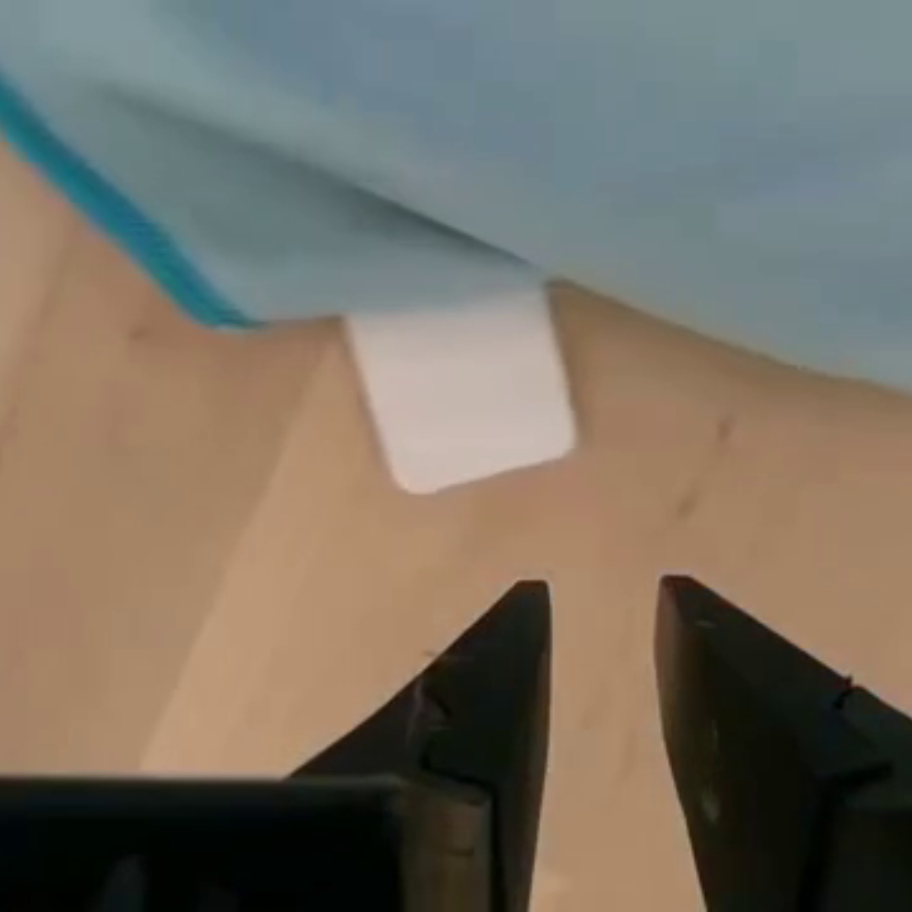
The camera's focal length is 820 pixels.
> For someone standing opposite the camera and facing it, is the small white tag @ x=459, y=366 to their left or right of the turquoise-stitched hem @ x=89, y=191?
Left.
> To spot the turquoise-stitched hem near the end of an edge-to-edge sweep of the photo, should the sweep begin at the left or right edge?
Right.
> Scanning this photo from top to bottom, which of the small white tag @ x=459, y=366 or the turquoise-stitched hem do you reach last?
The small white tag.
